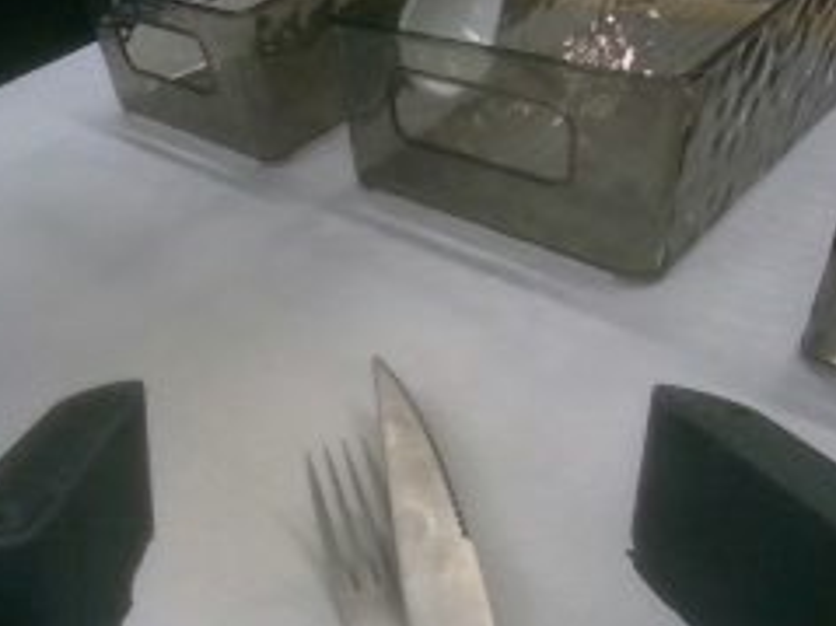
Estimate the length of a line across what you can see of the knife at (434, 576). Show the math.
True span ≈ 1.9 cm
Edge pixels: (403, 581), (480, 571)
Span in pixels = √((480 - 403)² + (581 - 571)²) = 78 px
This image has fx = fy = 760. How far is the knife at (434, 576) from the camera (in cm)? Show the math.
Distance = focal length · true span / span in pixels = 760 · 1.9 / 78 = 18.5 cm
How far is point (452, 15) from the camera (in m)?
0.347
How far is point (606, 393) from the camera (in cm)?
24.1
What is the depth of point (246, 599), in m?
0.209
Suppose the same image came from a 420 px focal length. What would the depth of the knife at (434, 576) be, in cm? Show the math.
Distance = focal length · true span / span in pixels = 420 · 1.9 / 78 = 10.2 cm
